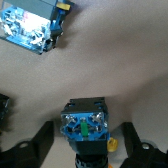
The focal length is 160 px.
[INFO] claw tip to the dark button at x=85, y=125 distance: 5 cm.
